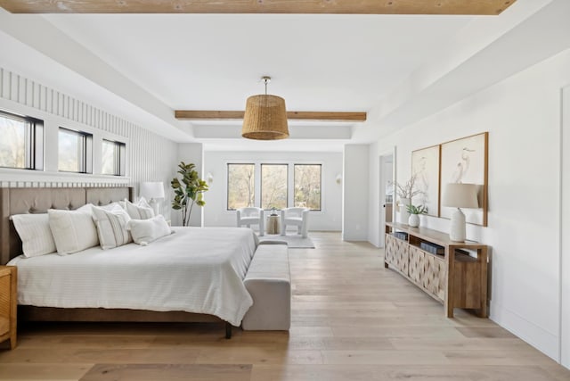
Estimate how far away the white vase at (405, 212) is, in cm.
457.8
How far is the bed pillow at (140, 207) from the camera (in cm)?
403.1
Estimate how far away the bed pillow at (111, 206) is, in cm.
390.9
